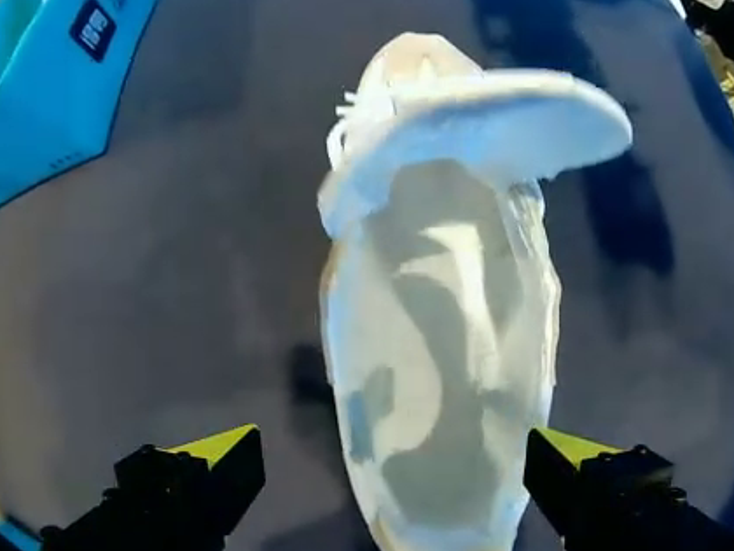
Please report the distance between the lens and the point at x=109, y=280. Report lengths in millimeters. 245 millimeters.
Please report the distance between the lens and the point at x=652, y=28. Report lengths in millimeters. 244 millimeters.
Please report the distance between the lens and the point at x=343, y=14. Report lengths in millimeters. 264 millimeters.
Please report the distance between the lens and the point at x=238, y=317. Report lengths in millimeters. 231 millimeters.
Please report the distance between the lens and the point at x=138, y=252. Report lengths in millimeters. 246 millimeters.
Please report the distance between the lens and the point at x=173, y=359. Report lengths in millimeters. 231 millimeters.
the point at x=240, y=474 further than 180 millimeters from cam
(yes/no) No.
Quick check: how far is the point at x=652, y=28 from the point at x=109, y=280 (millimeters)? Approximately 585 millimeters.
